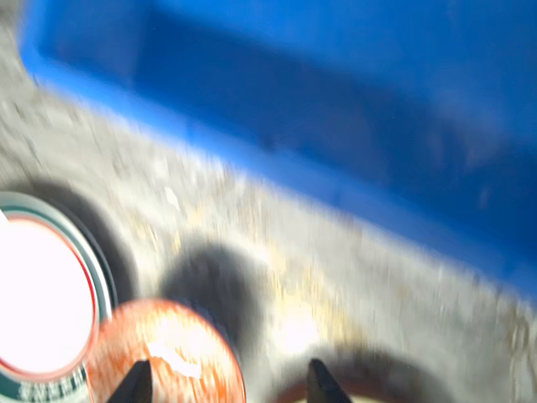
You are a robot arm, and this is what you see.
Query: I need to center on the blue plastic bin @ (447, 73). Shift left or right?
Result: Right.
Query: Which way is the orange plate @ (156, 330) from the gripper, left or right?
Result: Left.
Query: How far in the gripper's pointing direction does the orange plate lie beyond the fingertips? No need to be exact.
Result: 103mm.
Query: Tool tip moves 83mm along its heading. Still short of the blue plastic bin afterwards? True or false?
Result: True.
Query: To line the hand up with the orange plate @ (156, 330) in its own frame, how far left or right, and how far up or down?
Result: Left 49mm / down 95mm.
